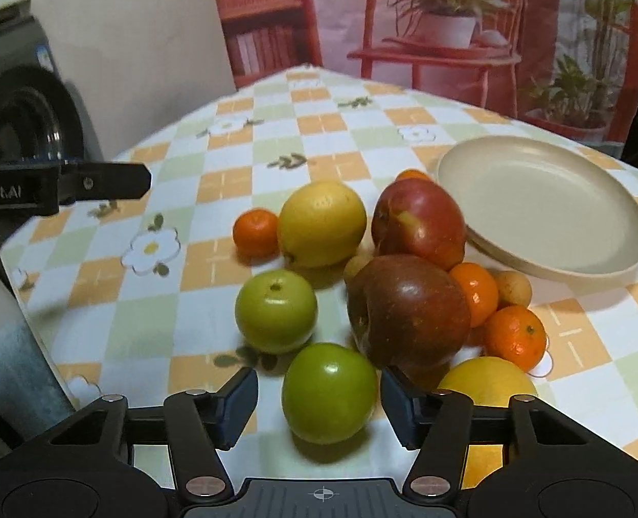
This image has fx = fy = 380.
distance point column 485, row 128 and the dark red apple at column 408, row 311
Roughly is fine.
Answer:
0.35 metres
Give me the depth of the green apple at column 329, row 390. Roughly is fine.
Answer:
0.16 metres
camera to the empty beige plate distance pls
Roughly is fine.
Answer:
0.29 metres
